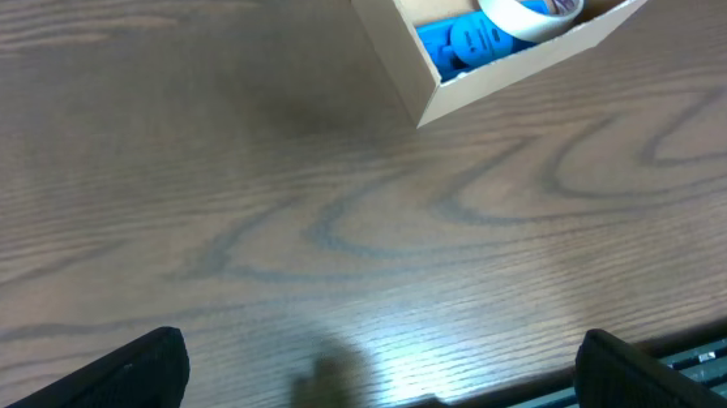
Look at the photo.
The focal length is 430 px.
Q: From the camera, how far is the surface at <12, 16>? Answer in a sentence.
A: The surface at <12, 16> lies at roughly 37.6 cm from the camera.
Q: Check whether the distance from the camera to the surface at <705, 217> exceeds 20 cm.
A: Yes
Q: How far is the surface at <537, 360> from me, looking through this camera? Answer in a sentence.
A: The surface at <537, 360> appears at a camera distance of 34.9 cm.
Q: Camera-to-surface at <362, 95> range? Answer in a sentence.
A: Seen from the camera, the surface at <362, 95> lies at a depth of 37.4 cm.
